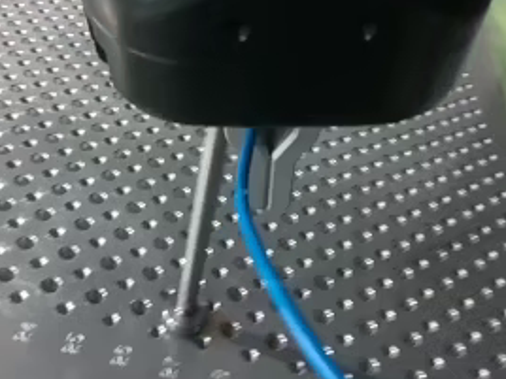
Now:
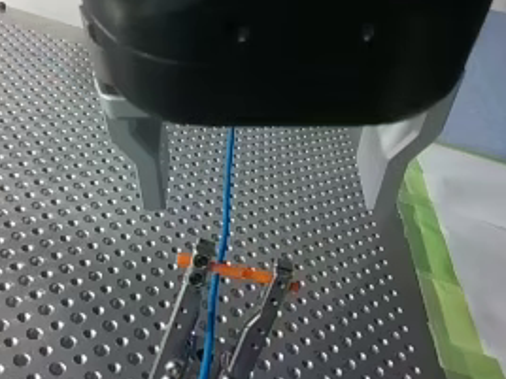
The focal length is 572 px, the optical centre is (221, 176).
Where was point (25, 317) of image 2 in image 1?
[79, 133]
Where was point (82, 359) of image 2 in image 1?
[135, 169]
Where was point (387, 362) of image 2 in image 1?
[470, 187]
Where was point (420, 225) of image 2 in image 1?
out of view
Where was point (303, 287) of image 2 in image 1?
hidden
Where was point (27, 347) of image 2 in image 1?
[80, 156]
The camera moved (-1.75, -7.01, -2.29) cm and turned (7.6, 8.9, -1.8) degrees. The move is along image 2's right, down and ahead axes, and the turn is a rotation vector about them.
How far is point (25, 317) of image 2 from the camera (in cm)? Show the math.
Same point in image 1: (79, 133)
Lens distortion: small
Corrected for the turn = (79, 133) rotated by (-7.6, -8.9, 1.8) degrees = (-19, 203)
Disparity in y = 203 - 317 = -114 px
Pixels from centre = 203 - 176 = 27 px
Depth = (focal length × move down - pixels from centre × move ahead) / disparity = (572 × (-7.01) - 27 × (-2.29)) / (-114) = (-4009.72 - (-61.83)) / (-114) = -3947.89 / (-114) = 34.6 cm
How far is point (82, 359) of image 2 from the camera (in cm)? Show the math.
Same point in image 1: (135, 169)
Lens distortion: small
Corrected for the turn = (135, 169) rotated by (-7.6, -8.9, 1.8) degrees = (39, 242)
Disparity in y = 242 - 359 = -117 px
Pixels from centre = 242 - 176 = 66 px
Depth = (focal length × move down - pixels from centre × move ahead) / disparity = (572 × (-7.01) - 66 × (-2.29)) / (-117) = (-4009.72 - (-151.14)) / (-117) = -3858.58 / (-117) = 33.0 cm
